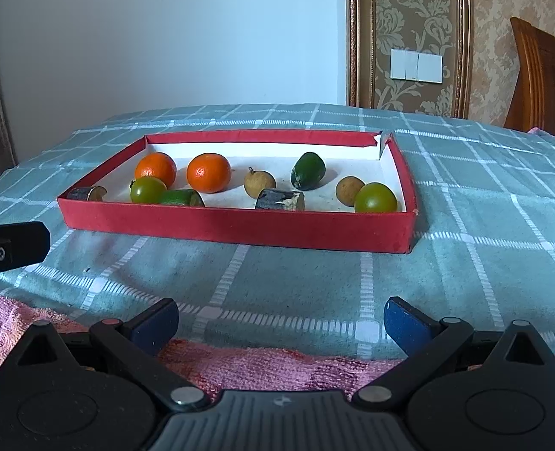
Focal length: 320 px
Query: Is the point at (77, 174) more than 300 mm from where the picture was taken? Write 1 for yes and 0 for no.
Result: 1
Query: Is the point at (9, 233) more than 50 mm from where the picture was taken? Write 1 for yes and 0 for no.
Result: 1
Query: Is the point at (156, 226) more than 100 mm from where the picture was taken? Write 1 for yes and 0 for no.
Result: 1
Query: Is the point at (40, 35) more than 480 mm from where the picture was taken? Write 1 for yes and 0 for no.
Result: 1
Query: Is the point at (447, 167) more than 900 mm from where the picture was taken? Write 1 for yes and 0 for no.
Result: 0
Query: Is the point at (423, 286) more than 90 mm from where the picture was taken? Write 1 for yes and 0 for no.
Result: 1
